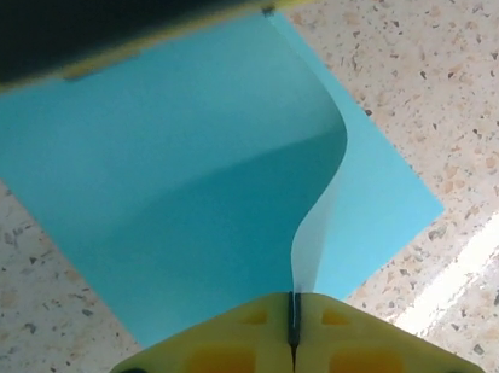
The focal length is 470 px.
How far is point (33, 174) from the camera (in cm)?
14.4
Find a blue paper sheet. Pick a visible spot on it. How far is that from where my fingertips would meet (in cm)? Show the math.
Where the fingertips would meet: at (295, 320), depth ≈ 9.3 cm
Blue paper sheet: at (172, 169), depth ≈ 14.6 cm
Forward = object depth - fingertip depth = 14.6 - 9.3 = 5.3 cm
Right of the fingertips ≈ -3.7 cm
Down from the fingertips ≈ -2.7 cm
Straight-line distance = √(forward² + right² + down²) = √(5.3² + (-3.7)² + (-2.7)²) = 7.0 cm
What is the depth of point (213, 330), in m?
0.07
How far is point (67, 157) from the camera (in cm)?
14.5
